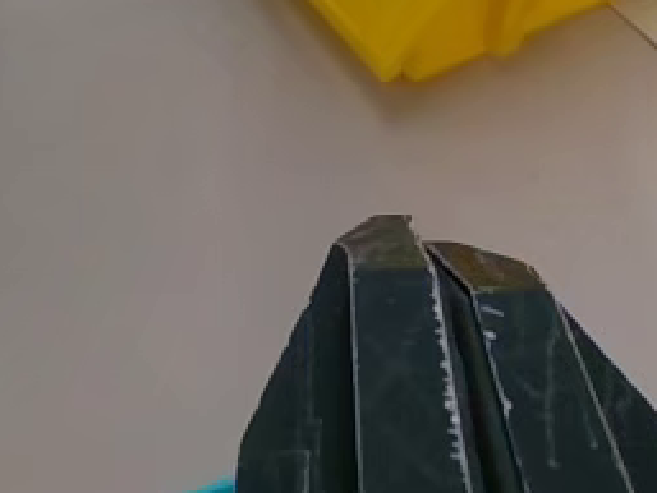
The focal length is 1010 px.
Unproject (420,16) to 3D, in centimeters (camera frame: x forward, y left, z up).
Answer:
(30.6, -2.8, 7.1)

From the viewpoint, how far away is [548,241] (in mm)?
310

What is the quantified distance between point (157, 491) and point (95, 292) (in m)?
0.063

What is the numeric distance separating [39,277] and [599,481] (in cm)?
24.8

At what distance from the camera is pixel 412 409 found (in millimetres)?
65

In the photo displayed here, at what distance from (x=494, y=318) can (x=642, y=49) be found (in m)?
0.317

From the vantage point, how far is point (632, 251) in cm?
31.1

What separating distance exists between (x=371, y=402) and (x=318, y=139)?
0.869 feet

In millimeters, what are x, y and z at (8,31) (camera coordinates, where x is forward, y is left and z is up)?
(345, 110, 74)

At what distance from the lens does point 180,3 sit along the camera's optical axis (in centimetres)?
35.9

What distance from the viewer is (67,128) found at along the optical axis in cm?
32.2

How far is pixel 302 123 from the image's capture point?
32.9cm

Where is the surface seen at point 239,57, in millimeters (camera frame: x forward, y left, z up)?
(345, 31, 66)

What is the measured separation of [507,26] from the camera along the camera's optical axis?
336mm

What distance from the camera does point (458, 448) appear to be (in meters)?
0.063

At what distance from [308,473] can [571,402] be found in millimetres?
18

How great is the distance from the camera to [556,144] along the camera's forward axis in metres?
0.334
